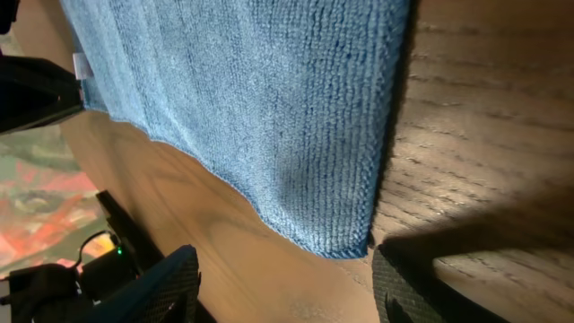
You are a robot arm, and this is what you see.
Measured from the camera, pixel (178, 44) sits behind pixel (236, 68) by 2.4 cm.
The distance between the camera and pixel (235, 173) comes out to 13.6 cm.
Looking through the camera, pixel (434, 301) is about 6.1 cm away.
As the crow flies, pixel (309, 266) to pixel (178, 44) is 11.6 cm.
The scene depth at pixel (309, 266) is 12.9 cm.
